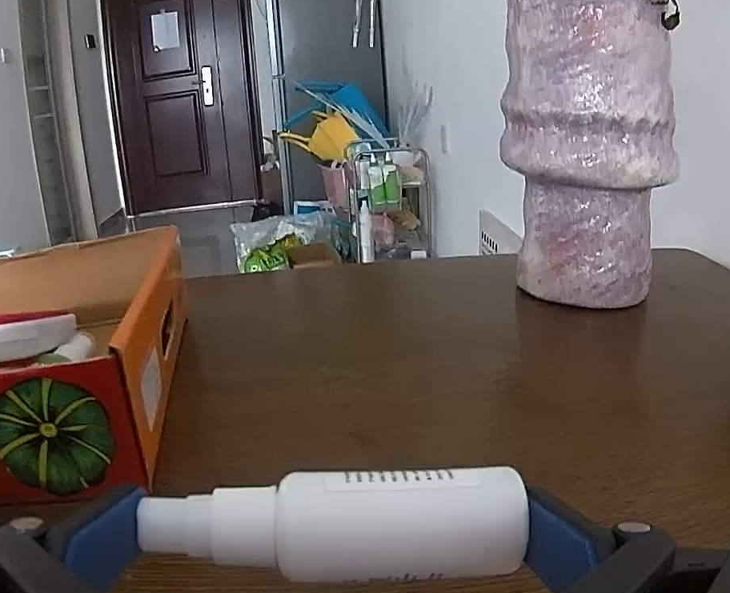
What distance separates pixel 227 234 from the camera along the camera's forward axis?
3854 millimetres

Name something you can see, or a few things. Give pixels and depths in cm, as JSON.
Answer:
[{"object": "white plastic spray bottle", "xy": [371, 526], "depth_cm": 11.9}]

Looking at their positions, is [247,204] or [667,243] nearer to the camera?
[667,243]

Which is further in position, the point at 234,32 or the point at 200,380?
the point at 234,32

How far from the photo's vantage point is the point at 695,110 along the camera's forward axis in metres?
0.54

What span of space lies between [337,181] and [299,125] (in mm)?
462

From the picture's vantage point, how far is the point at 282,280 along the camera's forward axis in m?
0.51

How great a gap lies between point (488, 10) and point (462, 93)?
0.33 metres

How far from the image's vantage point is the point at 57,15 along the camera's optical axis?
130.73 inches

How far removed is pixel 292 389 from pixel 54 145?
3.82 m

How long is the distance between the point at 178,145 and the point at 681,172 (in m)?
4.39

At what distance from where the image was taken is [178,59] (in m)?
4.21

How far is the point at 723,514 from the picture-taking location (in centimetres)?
20.6

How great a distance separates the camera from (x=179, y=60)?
13.826ft

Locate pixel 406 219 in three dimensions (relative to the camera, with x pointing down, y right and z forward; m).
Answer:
(-0.257, 0.138, 1.985)

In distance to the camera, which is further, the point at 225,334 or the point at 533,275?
the point at 533,275

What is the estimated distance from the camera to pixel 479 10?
127.4cm

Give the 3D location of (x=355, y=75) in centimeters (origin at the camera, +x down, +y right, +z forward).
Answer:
(-109.3, -3.6, 280.6)
